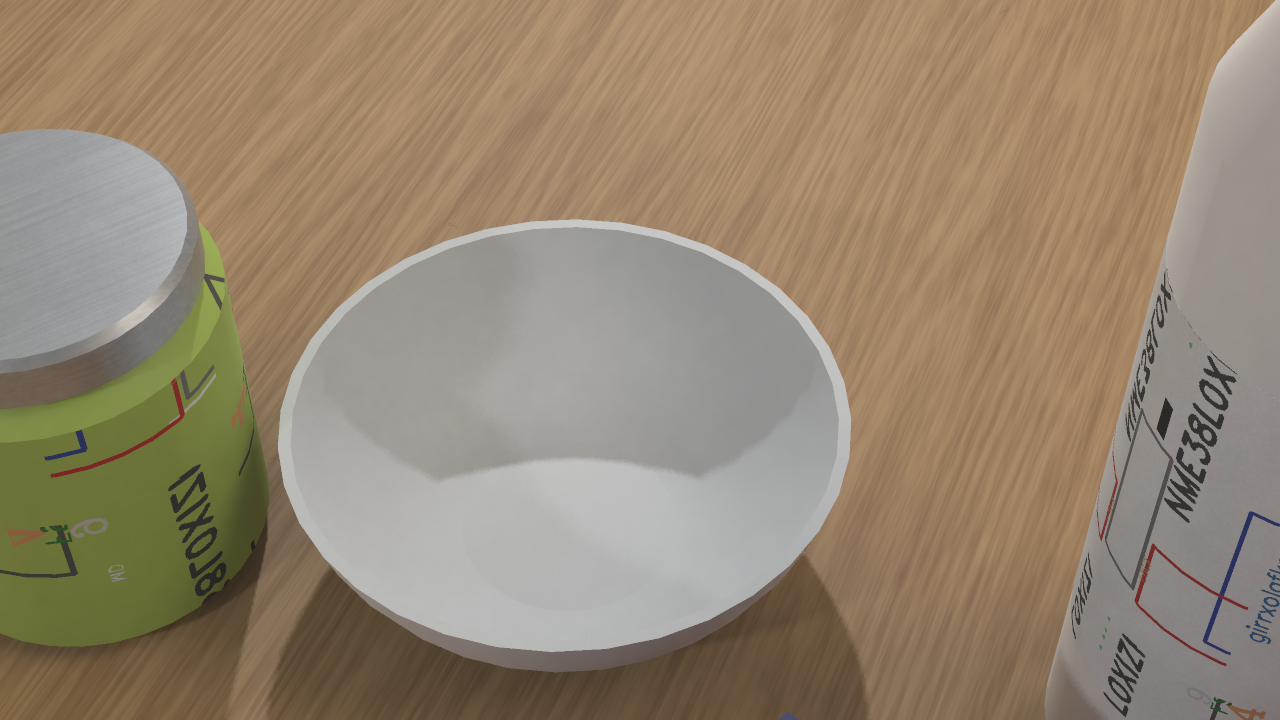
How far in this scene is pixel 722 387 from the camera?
525mm

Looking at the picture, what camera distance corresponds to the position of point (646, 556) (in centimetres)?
50.5

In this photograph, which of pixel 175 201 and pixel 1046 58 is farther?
pixel 1046 58

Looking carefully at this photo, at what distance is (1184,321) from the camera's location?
36.0 cm

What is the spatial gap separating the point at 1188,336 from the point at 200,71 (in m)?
0.384

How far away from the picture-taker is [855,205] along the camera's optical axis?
0.601 metres

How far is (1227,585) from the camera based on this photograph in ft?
1.256

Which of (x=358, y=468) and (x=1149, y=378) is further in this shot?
(x=358, y=468)

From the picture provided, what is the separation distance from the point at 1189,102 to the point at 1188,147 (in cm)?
2.2

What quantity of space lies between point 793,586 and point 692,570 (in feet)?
0.086

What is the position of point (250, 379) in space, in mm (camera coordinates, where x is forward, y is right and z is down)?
(552, -108, 5)

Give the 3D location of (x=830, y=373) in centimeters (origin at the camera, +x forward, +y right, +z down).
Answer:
(49.1, 4.7, 0.3)

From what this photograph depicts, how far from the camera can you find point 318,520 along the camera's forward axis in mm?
469

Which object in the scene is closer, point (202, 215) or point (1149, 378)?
point (1149, 378)

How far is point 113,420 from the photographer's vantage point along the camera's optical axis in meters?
0.433

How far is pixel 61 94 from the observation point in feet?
2.087

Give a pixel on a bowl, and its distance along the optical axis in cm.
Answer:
[565, 442], 53.1 cm

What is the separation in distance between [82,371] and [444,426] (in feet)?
0.406
